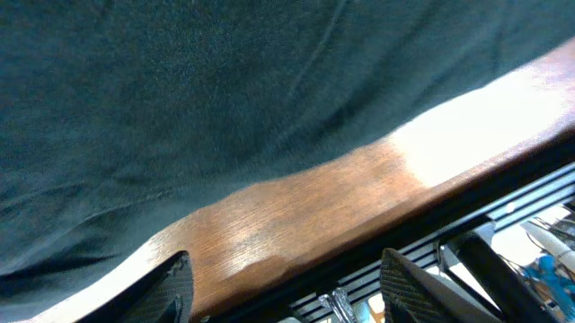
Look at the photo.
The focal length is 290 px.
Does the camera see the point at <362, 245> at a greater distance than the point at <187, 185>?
yes
